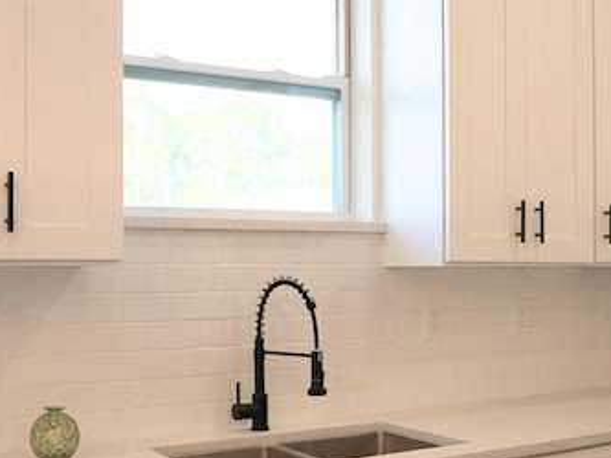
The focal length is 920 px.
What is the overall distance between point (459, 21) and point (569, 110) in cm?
54

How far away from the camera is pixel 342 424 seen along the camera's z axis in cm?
286

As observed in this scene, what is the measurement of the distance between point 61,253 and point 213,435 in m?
0.79

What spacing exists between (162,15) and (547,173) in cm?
133

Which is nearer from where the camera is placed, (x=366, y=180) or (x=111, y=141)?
(x=111, y=141)

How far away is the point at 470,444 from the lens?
99.4 inches

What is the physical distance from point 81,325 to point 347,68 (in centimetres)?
131

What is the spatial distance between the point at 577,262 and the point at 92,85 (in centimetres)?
174

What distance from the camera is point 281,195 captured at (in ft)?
10.0

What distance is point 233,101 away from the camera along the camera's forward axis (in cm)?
299

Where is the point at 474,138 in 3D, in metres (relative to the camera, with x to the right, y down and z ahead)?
(0.53, -0.28, 2.90)

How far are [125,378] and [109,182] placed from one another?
2.14 feet

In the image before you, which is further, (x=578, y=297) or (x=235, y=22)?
(x=578, y=297)

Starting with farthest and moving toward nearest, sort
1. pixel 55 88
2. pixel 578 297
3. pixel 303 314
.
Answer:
pixel 578 297 → pixel 303 314 → pixel 55 88

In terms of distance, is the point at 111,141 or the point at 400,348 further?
the point at 400,348

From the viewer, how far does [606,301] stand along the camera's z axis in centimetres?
372

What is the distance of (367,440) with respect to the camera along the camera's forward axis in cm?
288

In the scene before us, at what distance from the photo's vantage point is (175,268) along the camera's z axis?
2.70 m

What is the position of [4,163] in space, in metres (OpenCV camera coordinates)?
(-0.68, -0.15, 2.12)

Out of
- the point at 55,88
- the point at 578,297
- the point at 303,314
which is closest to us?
the point at 55,88

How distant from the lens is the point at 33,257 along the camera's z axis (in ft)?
7.04

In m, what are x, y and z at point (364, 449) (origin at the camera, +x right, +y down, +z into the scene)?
(0.19, 0.70, 2.87)

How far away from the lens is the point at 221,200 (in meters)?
2.92
